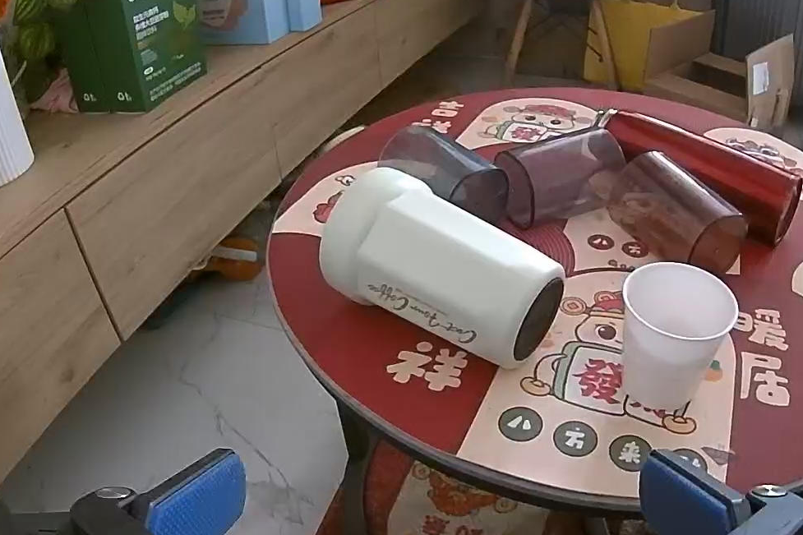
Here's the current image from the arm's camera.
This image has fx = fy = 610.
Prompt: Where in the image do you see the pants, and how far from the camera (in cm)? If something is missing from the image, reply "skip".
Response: skip

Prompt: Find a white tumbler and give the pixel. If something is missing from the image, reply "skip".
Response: <442, 267>

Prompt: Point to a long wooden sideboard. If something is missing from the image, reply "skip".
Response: <39, 214>

